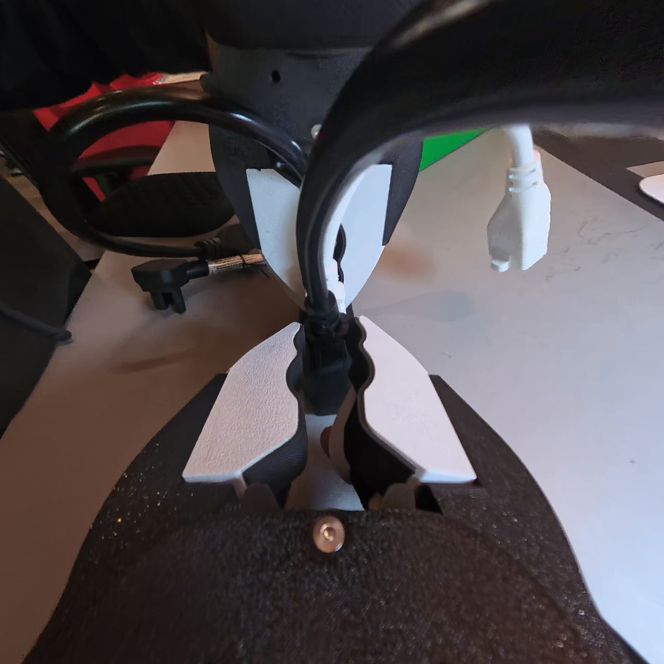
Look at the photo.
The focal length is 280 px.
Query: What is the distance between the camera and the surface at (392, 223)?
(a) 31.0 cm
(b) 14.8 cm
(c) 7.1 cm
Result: (b) 14.8 cm
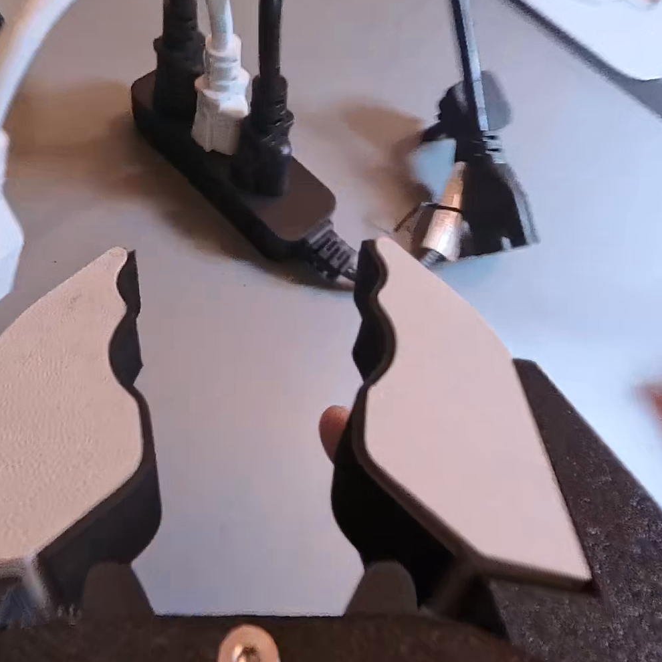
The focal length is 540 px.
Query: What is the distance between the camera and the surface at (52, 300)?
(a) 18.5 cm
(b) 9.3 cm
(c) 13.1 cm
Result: (b) 9.3 cm
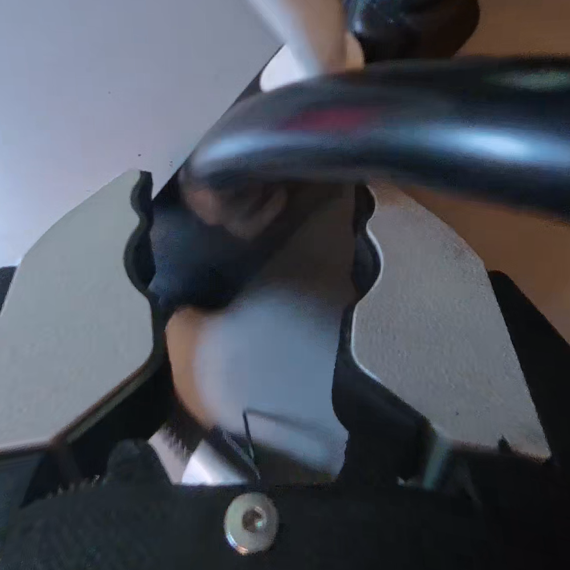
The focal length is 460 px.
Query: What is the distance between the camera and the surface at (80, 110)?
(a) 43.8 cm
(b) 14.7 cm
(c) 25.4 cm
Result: (b) 14.7 cm
